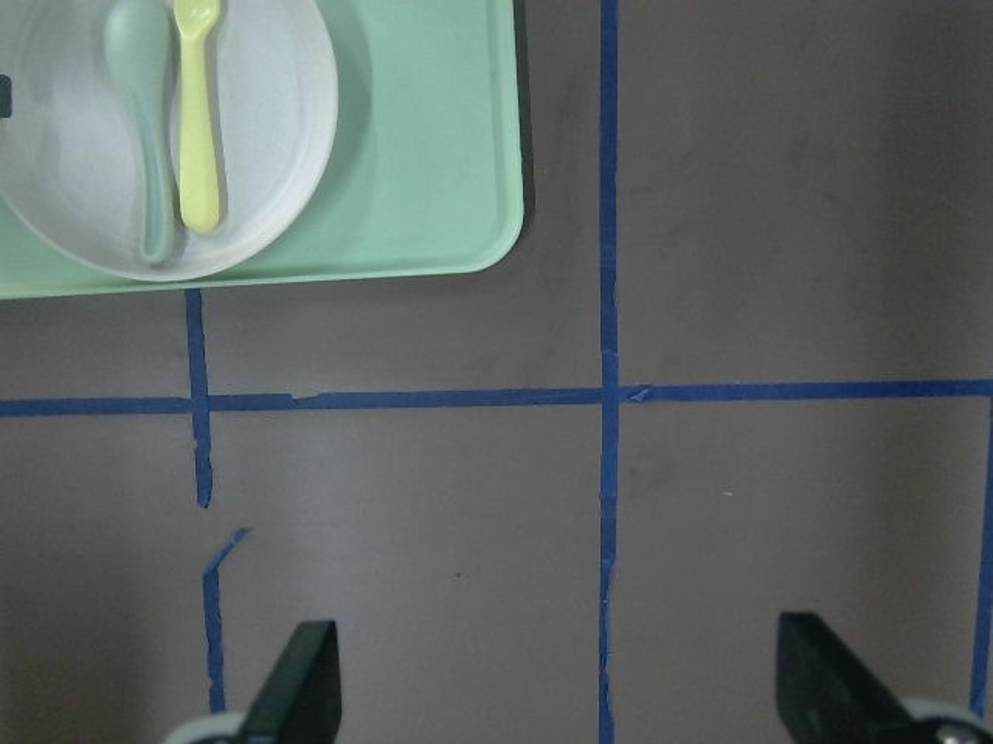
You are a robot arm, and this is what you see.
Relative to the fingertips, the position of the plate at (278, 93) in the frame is higher.
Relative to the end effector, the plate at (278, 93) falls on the left.
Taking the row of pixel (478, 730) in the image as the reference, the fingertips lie above it.
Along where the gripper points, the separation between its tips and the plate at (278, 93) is 26.4 cm.
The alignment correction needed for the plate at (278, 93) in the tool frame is 13.9 cm to the left and 18.9 cm up.
